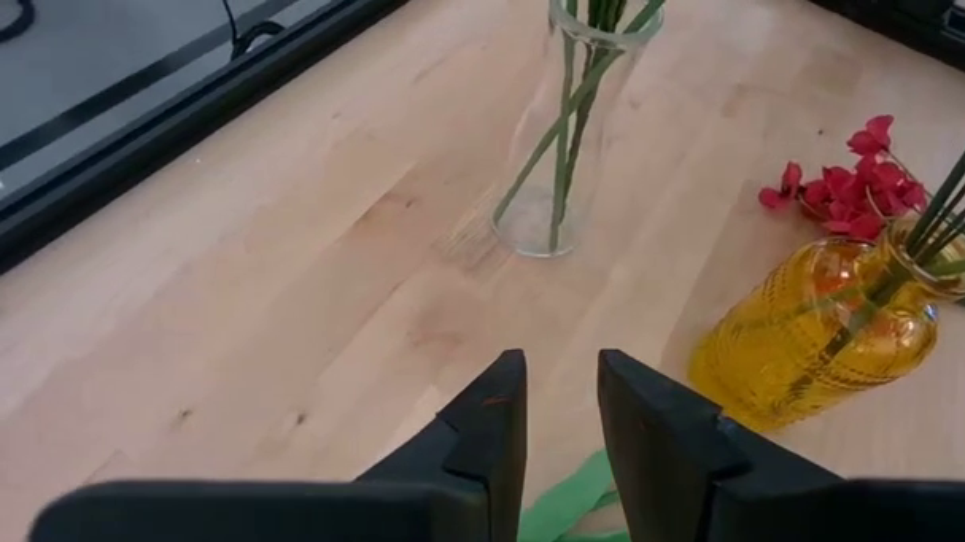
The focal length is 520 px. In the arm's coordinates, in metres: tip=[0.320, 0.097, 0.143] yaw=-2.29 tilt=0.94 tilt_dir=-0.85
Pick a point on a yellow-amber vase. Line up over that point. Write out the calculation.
Yellow-amber vase: pixel (821, 336)
Going straight down, the gripper lands at: (480, 512)
Gap right in the picture ≈ 0.128 m
Gap up in the picture ≈ 0.056 m
Picture right, in the arm's axes = (cos(yaw), sin(yaw)) = (cos(-2.29), sin(-2.29)) = (-0.659, -0.752)
Picture up, in the arm's axes = (-sin(yaw), cos(yaw)) = (0.752, -0.659)
Move = gap right · picture right + gap up · picture up = 0.128 · (-0.659, -0.752) + 0.056 · (0.752, -0.659) = (-0.042, -0.133) m
Target = tip + move = (0.320, 0.097) + (-0.042, -0.133) = (0.278, -0.036) m
Distance to move = √((-0.042)² + (-0.133)²) = 0.139 m
Lined up to begin with (within 0.02 m)? 0.139 ≥ 0.02, so no
